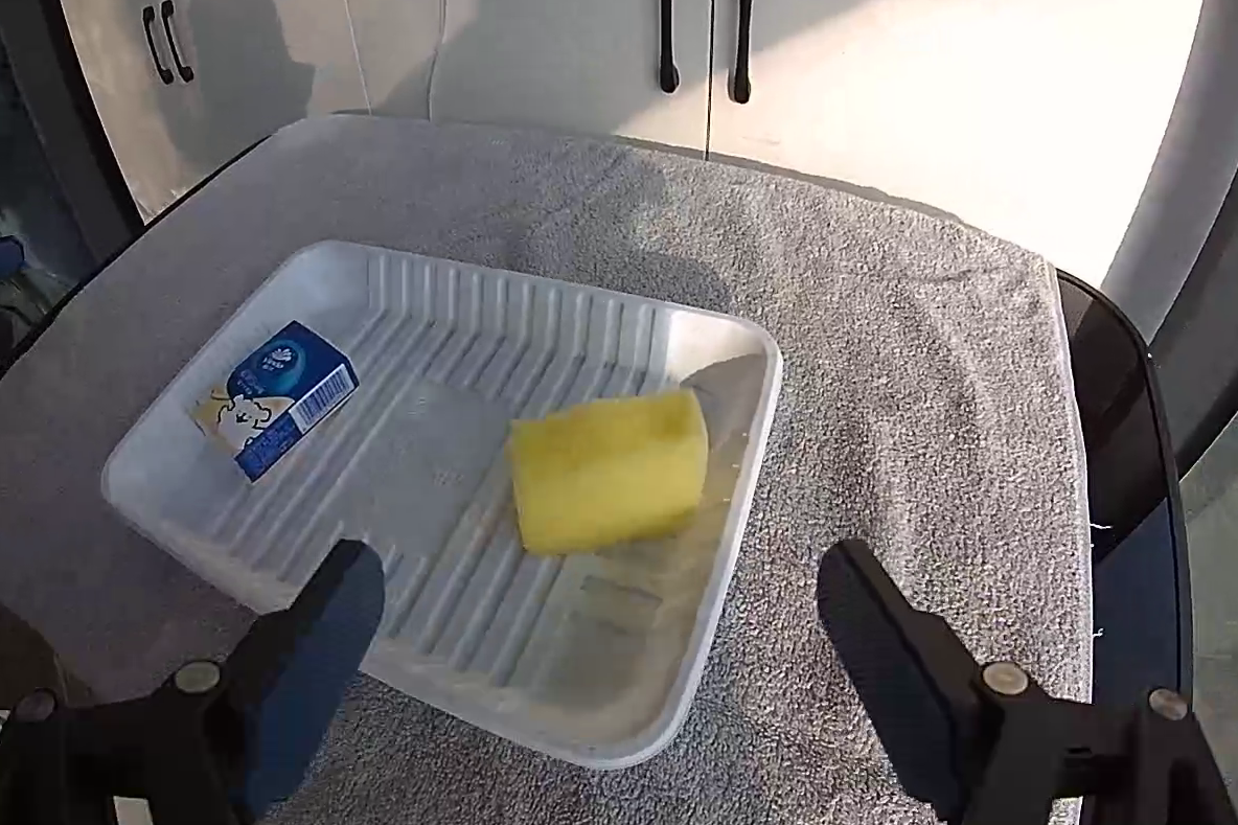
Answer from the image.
### Would the gripper, opening to 11 cm, be wide enough for the yellow sponge?
(A) Yes
(B) No
(A) Yes

### To get the white ribbed tray seen at (430, 655) to the horizontal middle of the wrist-camera image, which way does it need to be moved sideways?
(A) left
(B) right
(B) right

### Relative to the yellow sponge, is the white ribbed tray seen at (430, 655) up or down in the image?
(A) down
(B) up
(A) down

